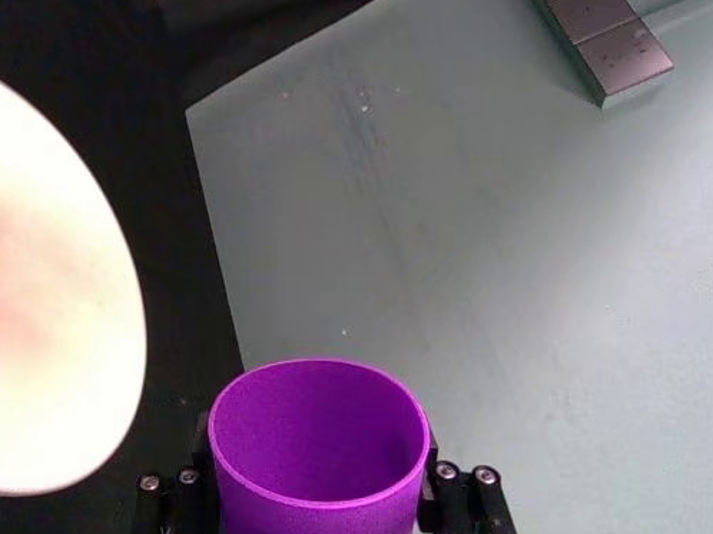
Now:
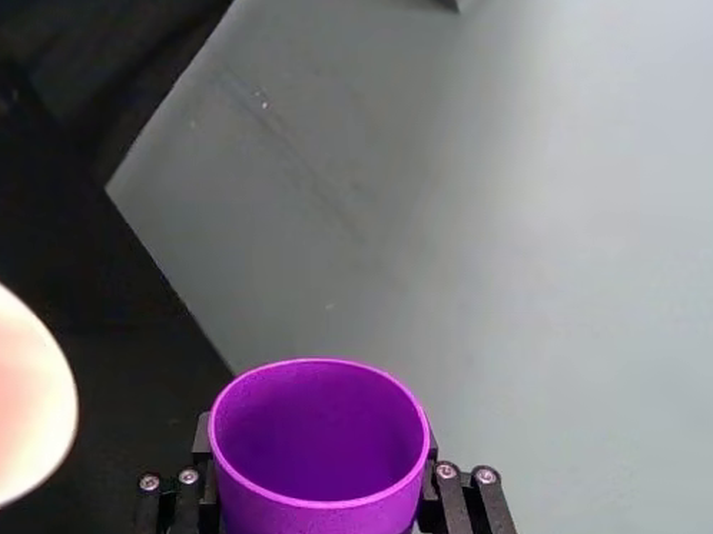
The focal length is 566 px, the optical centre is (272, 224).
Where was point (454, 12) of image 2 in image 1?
[596, 104]
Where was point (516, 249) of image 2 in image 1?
[554, 364]
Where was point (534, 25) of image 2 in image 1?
[672, 154]
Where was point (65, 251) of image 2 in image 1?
[136, 171]
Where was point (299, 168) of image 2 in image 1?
[372, 186]
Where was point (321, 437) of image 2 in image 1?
moved
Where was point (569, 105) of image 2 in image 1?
[672, 248]
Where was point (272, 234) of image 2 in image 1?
[316, 236]
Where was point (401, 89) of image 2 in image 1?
[508, 156]
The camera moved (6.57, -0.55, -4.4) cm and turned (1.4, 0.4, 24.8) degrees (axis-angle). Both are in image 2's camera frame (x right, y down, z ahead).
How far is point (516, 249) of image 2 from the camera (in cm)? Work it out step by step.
Match in image 1: (554, 364)
Lens distortion: small
With the camera's turn undone = (554, 364) rotated by (-1.4, -0.4, -24.8) degrees = (586, 247)
Disparity in x = 586 - 516 = 70 px
Pixels from centre = 586 - 272 = 314 px
Depth = (focal length × move right - pixels from centre × move ahead) / disparity = (566 × 6.57 - 314 × (-4.4)) / 70 = (3718.62 - (-1381.6)) / 70 = 5100.22 / 70 = 72.9 cm
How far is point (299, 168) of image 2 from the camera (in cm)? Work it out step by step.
Match in image 1: (372, 186)
Lens distortion: small
With the camera's turn undone = (372, 186) rotated by (-1.4, -0.4, -24.8) degrees = (346, 162)
Disparity in x = 346 - 299 = 47 px
Pixels from centre = 346 - 272 = 74 px
Depth = (focal length × move right - pixels from centre × move ahead) / disparity = (566 × 6.57 - 74 × (-4.4)) / 47 = (3718.62 - (-325.6)) / 47 = 4044.22 / 47 = 86.0 cm
